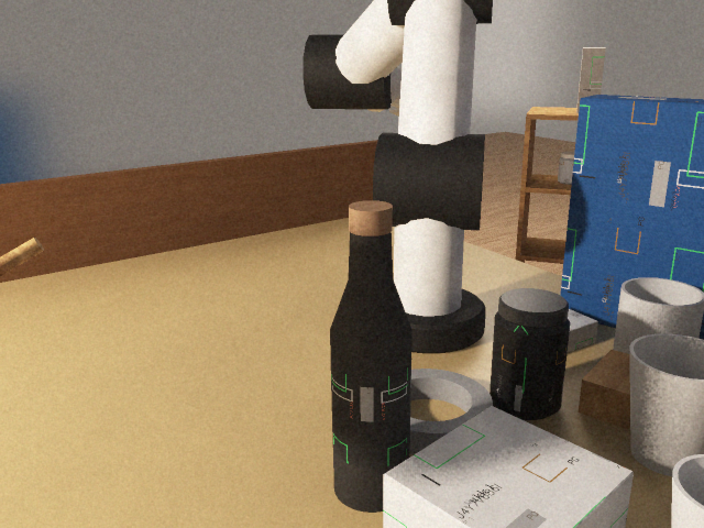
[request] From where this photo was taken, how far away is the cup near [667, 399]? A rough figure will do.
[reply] 50 centimetres
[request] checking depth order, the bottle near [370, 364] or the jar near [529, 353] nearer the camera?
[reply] the bottle
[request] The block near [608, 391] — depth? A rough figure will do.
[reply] 59 centimetres
